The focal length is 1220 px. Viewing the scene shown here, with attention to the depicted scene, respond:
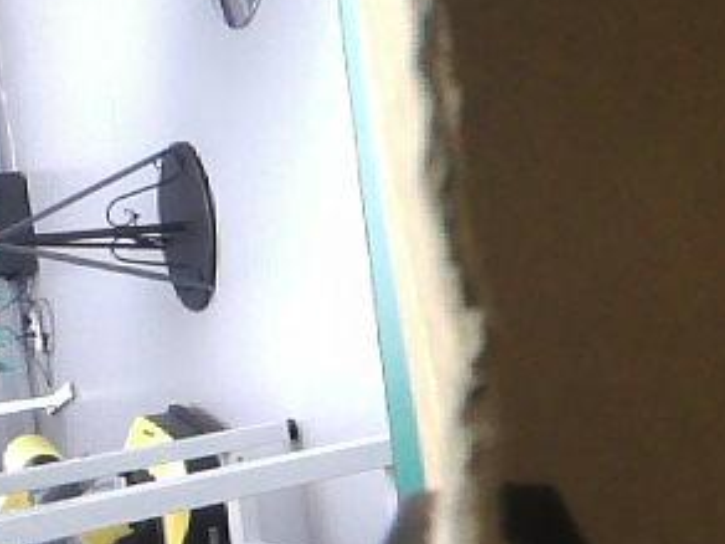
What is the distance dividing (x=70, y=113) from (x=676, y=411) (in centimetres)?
468.6

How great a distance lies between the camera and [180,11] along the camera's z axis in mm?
3674

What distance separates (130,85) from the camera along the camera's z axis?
411.0 cm

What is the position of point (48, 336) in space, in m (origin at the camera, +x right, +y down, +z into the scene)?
(-1.275, 0.263, 5.172)

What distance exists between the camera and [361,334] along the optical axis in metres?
2.986

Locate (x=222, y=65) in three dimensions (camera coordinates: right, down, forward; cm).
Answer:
(-38.7, -57.5, 346.1)

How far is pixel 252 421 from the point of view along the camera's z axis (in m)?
3.607

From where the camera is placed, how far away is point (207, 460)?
3527 millimetres

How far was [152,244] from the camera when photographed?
13.271 feet

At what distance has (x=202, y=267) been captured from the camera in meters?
3.758

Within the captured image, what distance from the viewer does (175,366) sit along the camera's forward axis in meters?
4.072

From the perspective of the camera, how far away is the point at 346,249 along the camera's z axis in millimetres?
2990

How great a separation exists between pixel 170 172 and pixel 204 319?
0.477 meters

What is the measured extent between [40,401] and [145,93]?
5.322 ft

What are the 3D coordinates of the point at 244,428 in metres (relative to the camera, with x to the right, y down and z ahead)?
(-0.333, 0.446, 3.548)
